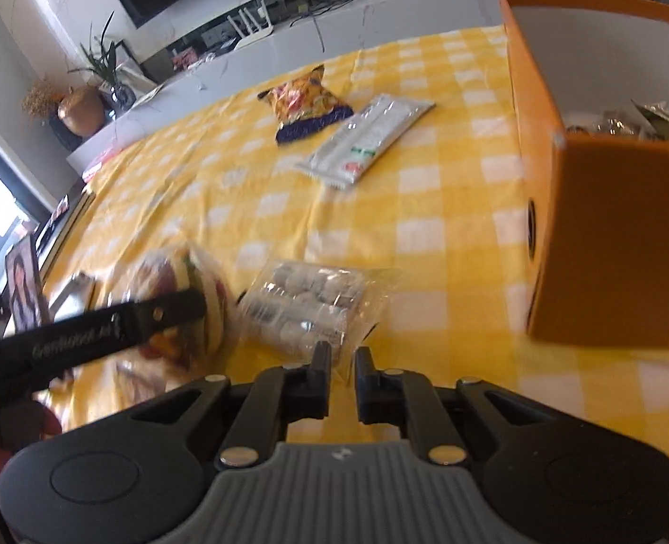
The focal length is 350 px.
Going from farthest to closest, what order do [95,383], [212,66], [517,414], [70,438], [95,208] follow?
[212,66] → [95,208] → [95,383] → [517,414] → [70,438]

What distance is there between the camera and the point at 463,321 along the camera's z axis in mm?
173

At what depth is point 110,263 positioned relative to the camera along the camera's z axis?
0.357 meters

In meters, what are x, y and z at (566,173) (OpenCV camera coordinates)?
(0.060, -0.025, 0.075)

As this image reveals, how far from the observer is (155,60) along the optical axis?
1.583 metres

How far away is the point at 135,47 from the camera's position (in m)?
1.483

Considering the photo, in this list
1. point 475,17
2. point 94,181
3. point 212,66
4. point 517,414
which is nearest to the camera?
point 517,414

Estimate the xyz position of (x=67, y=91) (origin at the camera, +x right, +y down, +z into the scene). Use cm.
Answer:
(-176.3, -117.0, 159.4)

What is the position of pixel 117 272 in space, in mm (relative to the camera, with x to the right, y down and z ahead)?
(-230, 1, 326)

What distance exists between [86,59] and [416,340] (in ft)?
7.753

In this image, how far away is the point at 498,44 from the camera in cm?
34.4

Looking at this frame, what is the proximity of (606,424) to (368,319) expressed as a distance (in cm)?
12.3

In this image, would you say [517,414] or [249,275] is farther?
[249,275]

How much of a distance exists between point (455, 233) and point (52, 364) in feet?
0.711

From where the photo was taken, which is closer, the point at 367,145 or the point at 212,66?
the point at 367,145

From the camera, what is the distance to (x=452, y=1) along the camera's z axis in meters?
1.041

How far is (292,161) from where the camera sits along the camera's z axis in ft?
1.058

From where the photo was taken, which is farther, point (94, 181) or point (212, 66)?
point (212, 66)

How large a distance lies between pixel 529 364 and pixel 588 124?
0.209m

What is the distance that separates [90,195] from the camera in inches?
20.88

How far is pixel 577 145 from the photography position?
0.067 meters

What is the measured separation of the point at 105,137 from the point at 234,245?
6.948 ft

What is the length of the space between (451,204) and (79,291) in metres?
0.397
